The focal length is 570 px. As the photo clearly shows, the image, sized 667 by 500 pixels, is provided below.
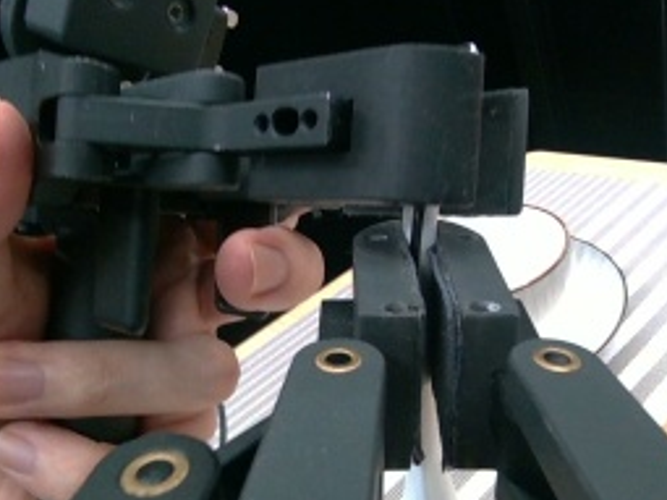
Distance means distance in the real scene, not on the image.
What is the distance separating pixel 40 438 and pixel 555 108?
155.3 centimetres

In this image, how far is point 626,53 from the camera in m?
1.274

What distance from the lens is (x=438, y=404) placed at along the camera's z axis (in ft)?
0.282

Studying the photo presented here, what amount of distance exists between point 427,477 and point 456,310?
0.027 meters

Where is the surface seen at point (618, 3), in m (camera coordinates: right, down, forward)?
(0.648, -0.559, 1.234)

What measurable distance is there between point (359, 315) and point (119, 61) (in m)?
0.114

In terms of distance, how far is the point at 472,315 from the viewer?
0.244 feet

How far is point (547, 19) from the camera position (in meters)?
1.377

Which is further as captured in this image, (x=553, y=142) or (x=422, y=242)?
(x=553, y=142)

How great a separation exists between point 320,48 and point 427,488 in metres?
1.170

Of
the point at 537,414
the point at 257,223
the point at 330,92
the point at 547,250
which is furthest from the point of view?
the point at 547,250

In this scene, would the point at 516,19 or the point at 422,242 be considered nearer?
the point at 422,242

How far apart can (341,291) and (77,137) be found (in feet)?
1.427

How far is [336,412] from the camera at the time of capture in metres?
0.062

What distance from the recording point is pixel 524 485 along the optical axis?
0.072 metres

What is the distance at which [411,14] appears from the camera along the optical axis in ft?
4.239

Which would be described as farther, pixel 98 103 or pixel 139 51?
pixel 139 51

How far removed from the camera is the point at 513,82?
57.60 inches

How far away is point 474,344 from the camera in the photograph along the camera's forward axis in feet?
0.247

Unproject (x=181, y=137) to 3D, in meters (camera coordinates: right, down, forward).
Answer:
(-0.027, -0.020, 0.101)

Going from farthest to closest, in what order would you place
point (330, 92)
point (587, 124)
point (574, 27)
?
point (587, 124), point (574, 27), point (330, 92)

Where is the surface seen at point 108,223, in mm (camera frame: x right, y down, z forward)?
(-48, -6, 125)

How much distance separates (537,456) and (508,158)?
0.185ft
